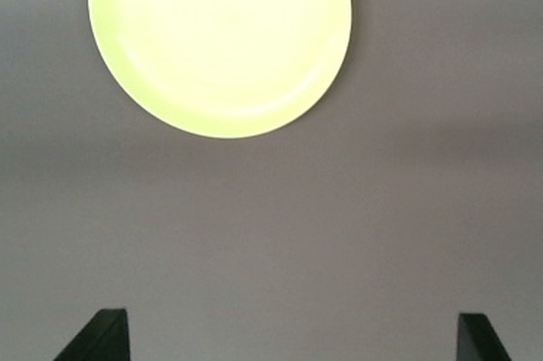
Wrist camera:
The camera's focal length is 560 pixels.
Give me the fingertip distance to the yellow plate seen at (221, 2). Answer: about 29.0 cm
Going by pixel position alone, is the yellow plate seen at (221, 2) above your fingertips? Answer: yes
